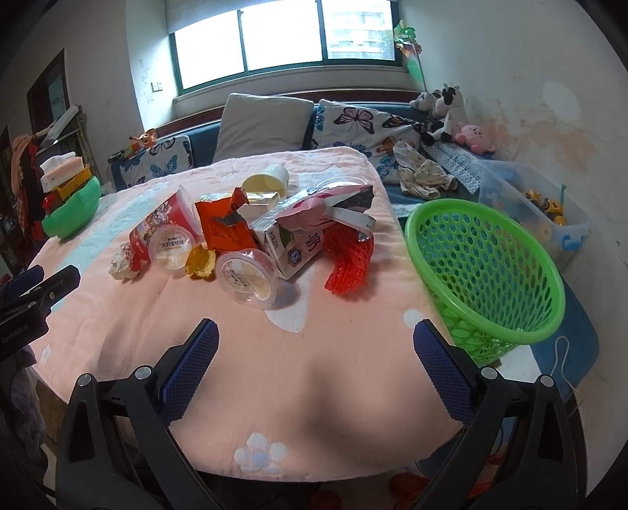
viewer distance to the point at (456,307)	199 millimeters
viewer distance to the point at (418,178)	1008 millimeters
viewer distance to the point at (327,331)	217 millimeters
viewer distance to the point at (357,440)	138 millimeters
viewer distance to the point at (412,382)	168 millimeters
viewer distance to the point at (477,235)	367 millimeters
